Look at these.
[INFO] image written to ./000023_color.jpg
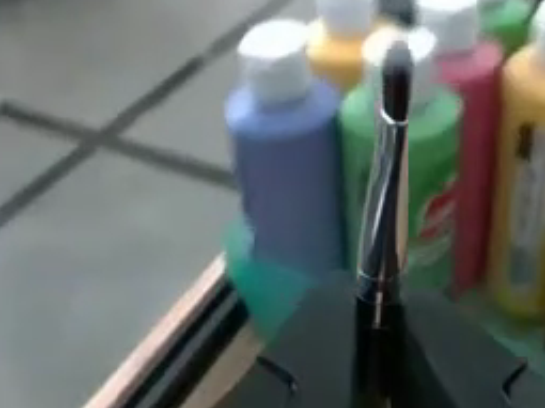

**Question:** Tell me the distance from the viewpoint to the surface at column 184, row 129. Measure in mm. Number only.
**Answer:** 2082

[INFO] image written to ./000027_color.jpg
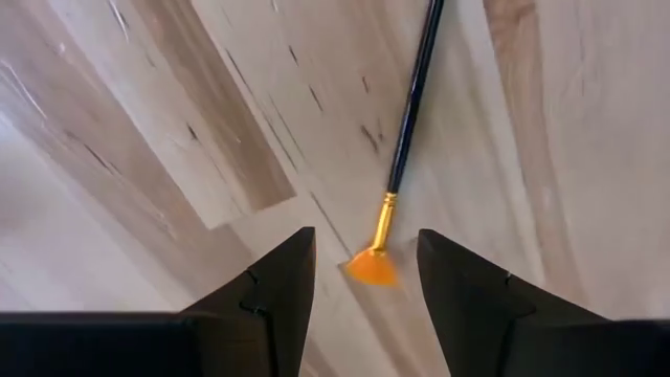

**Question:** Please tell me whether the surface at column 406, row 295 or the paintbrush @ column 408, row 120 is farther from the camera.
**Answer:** surface at column 406, row 295

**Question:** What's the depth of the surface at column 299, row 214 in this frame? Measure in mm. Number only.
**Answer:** 144

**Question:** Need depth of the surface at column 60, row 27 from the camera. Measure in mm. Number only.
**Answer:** 114

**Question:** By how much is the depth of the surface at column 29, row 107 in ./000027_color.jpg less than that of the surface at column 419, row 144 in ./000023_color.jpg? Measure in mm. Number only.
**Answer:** 140

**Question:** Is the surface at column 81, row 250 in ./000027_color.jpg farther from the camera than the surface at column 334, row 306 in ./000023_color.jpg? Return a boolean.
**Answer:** true

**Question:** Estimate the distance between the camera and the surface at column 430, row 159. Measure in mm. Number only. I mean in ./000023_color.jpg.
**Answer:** 271

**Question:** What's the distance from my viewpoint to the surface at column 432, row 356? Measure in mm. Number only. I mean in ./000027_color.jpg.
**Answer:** 180

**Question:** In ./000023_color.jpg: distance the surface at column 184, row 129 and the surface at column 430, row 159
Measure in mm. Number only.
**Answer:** 1851

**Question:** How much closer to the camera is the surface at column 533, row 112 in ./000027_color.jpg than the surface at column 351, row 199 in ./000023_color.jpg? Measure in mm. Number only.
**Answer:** 170

